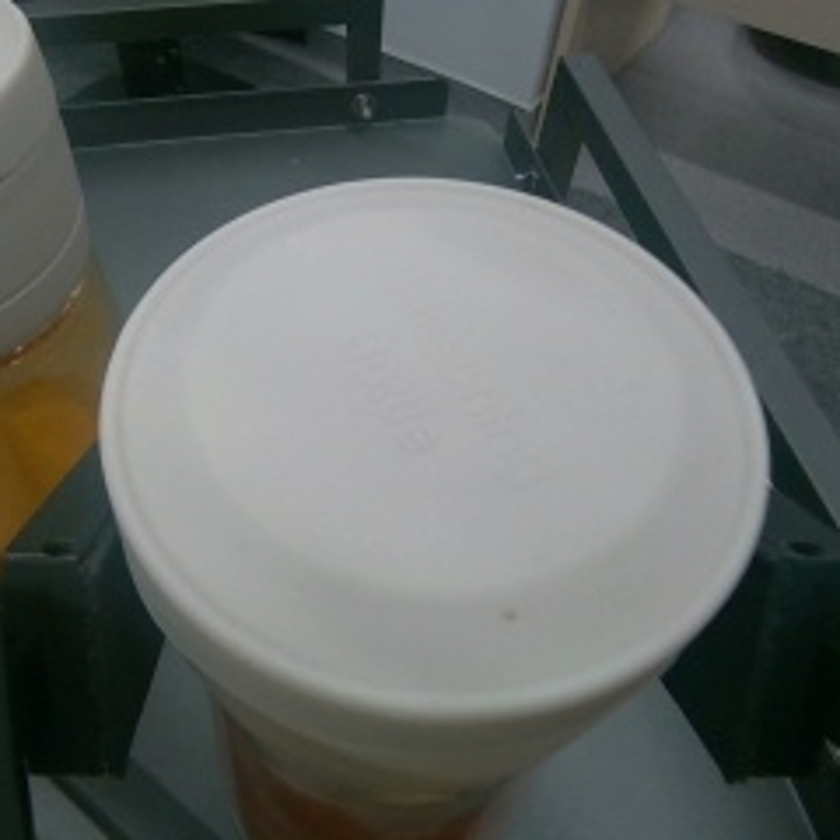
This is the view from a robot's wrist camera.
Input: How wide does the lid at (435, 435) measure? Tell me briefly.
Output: The lid at (435, 435) has a width of 5.5 cm.
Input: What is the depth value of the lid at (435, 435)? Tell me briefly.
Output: The lid at (435, 435) appears at a camera distance of 6.3 cm.
